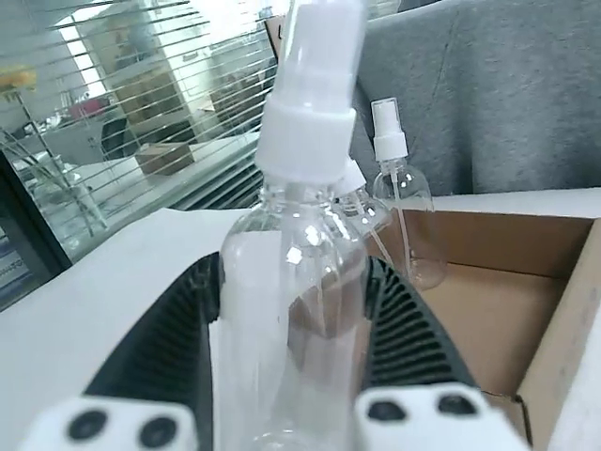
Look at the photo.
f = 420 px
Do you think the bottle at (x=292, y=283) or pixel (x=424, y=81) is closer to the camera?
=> The bottle at (x=292, y=283)
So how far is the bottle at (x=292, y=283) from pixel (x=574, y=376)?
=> Approximately 0.216 m
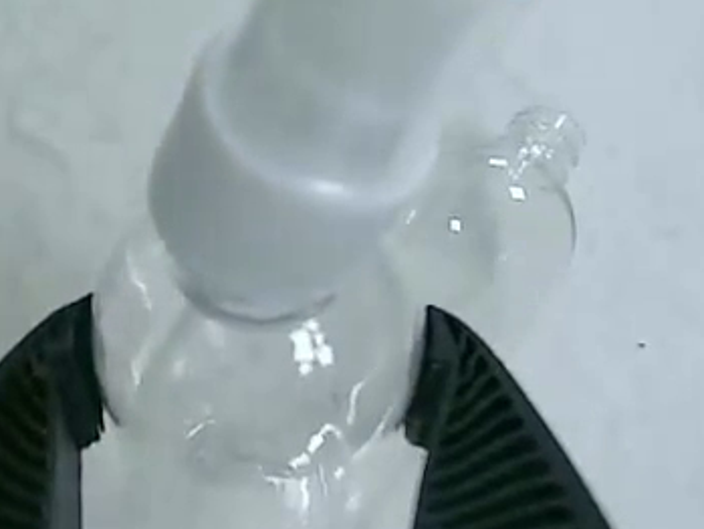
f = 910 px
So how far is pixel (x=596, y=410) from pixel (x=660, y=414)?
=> Approximately 0.017 m
